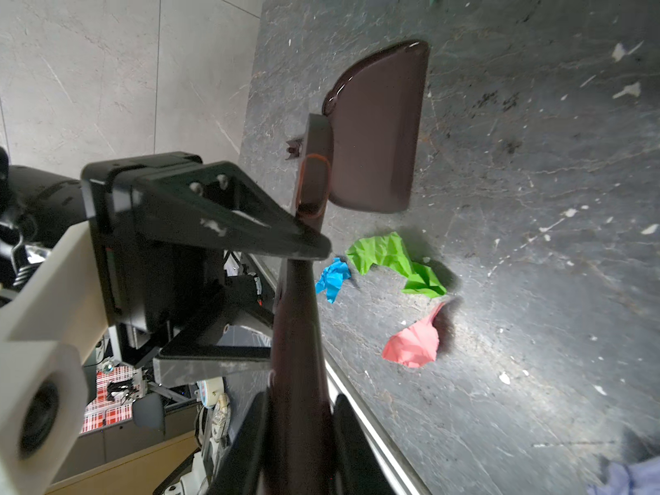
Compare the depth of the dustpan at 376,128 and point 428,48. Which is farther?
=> the dustpan at 376,128
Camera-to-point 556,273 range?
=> 219 millimetres
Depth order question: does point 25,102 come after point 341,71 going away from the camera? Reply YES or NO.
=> YES
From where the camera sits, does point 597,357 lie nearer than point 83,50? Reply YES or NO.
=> YES
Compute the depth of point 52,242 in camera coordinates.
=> 125 millimetres
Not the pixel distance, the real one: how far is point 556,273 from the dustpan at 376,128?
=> 222 millimetres
